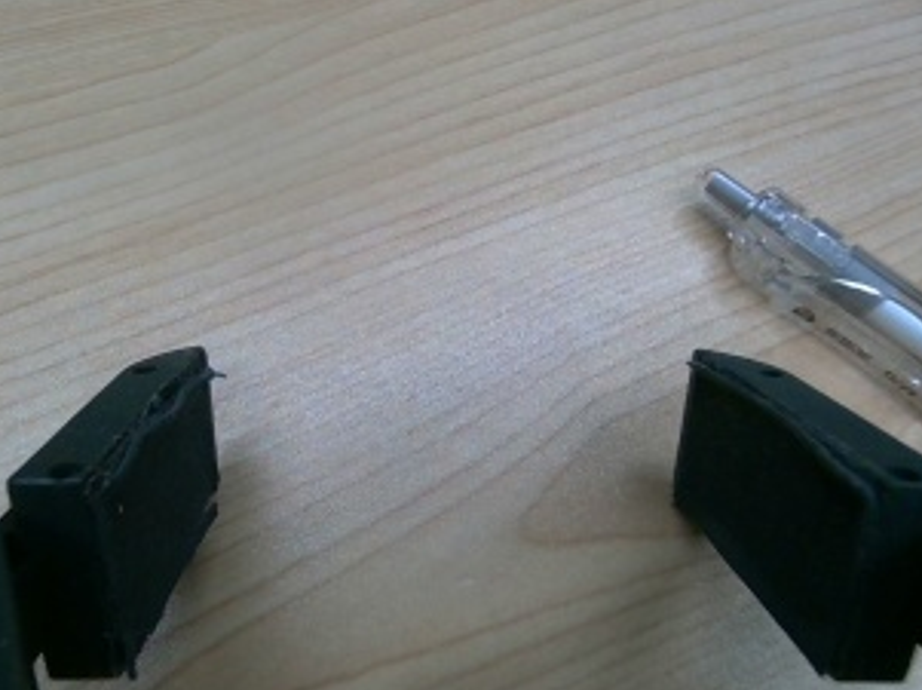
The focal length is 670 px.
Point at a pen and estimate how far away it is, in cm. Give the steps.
Pixel: (856, 308)
Edges: (844, 350), (896, 274)
Span in the image = √((896 − 844)² + (350 − 274)²) = 92 px
Actual span ≈ 1.5 cm
Depth = focal length × actual span / span in the image = 670 × 1.5 / 92 = 10.9 cm
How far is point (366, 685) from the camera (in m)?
0.092
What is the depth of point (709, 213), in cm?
13.1
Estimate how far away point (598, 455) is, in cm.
10.8
